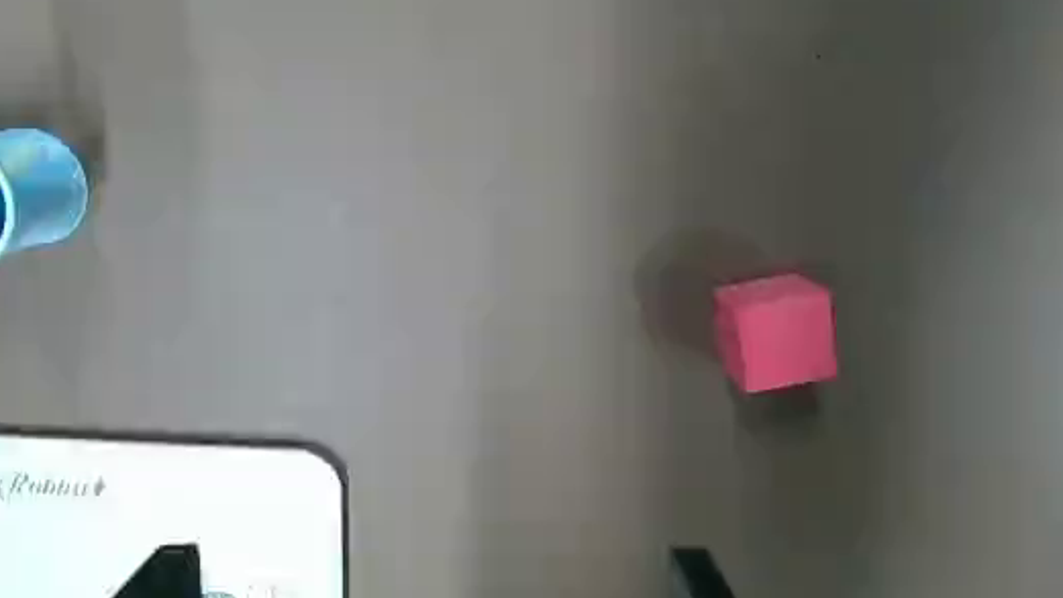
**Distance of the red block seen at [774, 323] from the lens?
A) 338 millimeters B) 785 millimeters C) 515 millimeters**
C

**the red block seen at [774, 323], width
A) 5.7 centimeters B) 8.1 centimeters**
B

